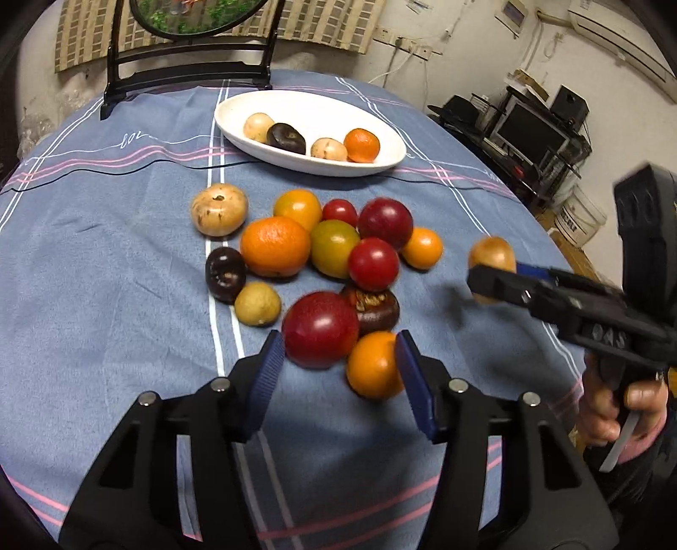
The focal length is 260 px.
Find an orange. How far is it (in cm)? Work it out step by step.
Position in the image: (273, 245)
Edges: (240, 246), (310, 246)
Apparent size = 310 - 240 = 70 px
Physical size ~ 4.4 cm
Distance = focal length * physical size / apparent size = 260 * 4.4 / 70 = 16.3 cm
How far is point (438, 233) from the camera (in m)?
0.26
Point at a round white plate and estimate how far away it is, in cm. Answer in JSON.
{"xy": [318, 117], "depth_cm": 36.1}
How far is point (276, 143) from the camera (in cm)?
23.7
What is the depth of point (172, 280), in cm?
14.4
